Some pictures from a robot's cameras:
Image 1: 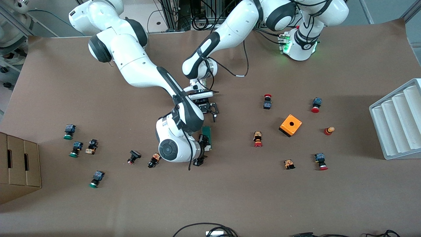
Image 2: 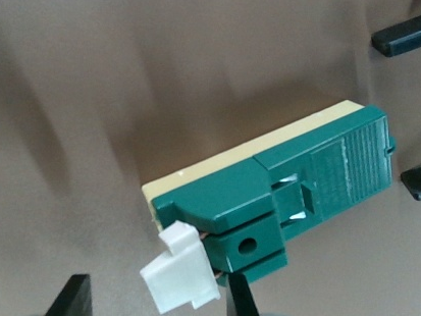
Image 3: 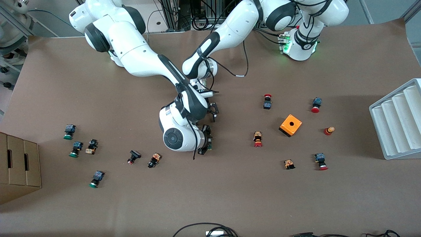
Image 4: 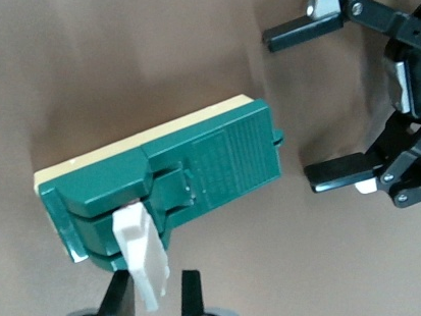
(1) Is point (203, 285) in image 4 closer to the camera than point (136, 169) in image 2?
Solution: No
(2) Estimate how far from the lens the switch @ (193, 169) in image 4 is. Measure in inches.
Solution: 7.5 inches
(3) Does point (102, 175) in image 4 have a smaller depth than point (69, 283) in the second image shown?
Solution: No
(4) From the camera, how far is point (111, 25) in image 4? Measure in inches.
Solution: 7.1 inches
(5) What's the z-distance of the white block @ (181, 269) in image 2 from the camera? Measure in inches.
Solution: 6.0 inches
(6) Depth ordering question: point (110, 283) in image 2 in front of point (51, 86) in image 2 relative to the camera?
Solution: No
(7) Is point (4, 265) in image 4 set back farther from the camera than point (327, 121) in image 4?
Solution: No
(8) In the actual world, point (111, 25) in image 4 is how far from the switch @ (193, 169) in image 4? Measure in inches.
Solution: 3.1 inches
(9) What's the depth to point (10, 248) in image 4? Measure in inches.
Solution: 7.8 inches
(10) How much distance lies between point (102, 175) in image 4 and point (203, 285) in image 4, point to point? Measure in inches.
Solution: 4.7 inches
